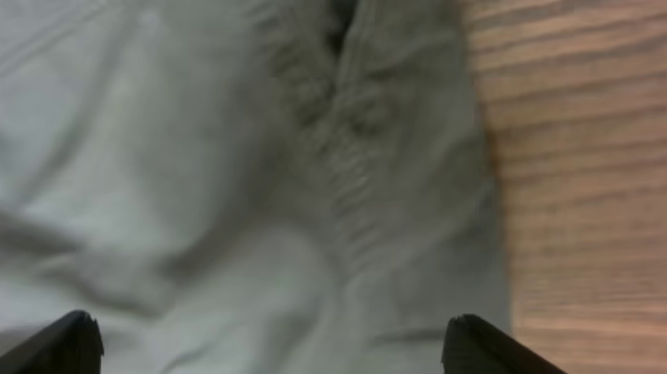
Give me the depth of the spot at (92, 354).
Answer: About 9.1cm
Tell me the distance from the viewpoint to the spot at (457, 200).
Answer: About 18.4cm
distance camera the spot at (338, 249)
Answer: About 19.8cm
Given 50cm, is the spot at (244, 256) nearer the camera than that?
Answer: Yes
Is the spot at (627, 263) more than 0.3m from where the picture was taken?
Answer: No
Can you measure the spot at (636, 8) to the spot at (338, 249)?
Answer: About 12.2cm
